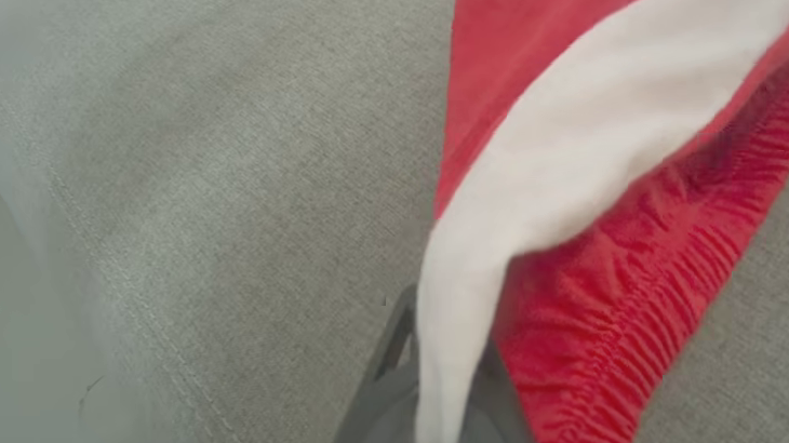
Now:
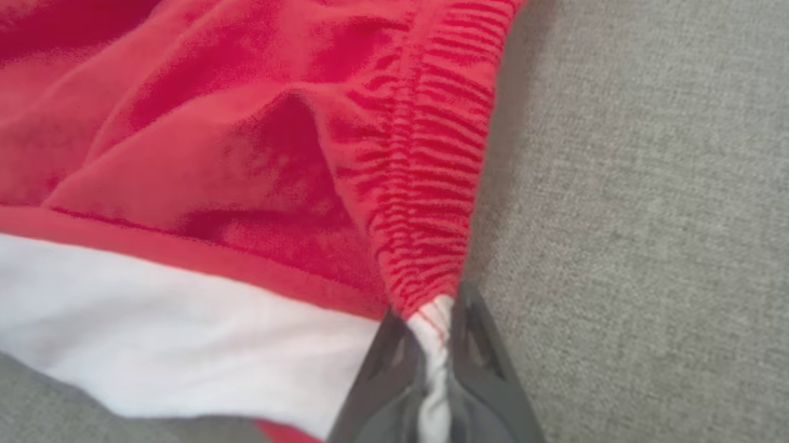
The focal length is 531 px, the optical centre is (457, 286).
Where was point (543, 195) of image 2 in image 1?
out of view
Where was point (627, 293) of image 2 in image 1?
out of view
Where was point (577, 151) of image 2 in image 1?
out of view
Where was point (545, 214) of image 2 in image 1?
out of view
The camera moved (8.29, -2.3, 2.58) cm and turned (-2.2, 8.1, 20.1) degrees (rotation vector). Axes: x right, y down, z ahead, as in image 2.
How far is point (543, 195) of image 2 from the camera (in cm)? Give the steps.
In image 1: out of view, so can't triangulate
Depth by eye ~ 12.2 cm
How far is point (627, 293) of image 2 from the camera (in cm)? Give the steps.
In image 1: out of view, so can't triangulate
Depth by eye ~ 10.6 cm
